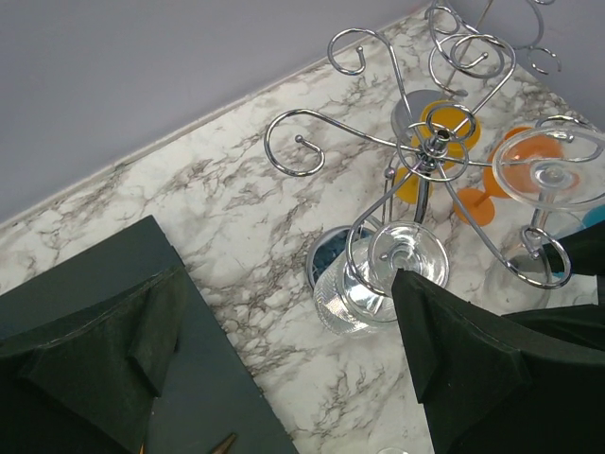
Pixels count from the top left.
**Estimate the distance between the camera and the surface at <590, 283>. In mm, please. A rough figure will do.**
604 millimeters

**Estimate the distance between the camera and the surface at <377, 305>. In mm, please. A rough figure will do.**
241 millimeters

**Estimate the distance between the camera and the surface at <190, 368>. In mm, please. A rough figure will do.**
467 millimeters

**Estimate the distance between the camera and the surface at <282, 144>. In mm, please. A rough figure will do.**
668 millimeters

